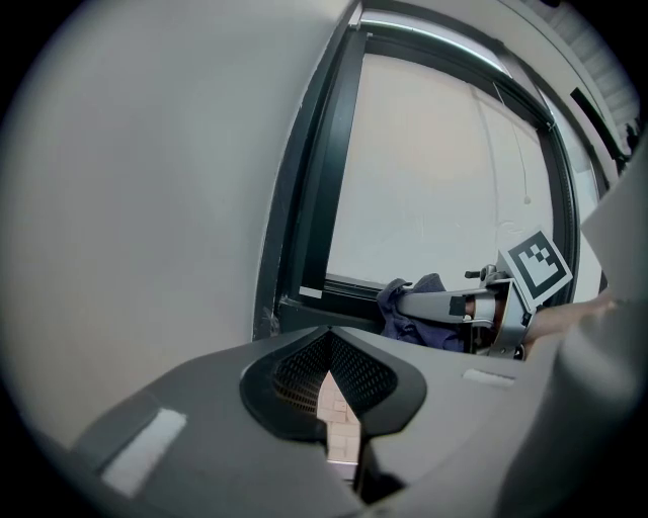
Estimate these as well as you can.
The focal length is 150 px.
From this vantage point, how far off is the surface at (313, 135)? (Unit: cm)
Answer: 20.6 centimetres
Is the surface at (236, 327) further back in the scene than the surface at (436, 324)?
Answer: yes
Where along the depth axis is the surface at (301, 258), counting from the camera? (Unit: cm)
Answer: 21.9 centimetres
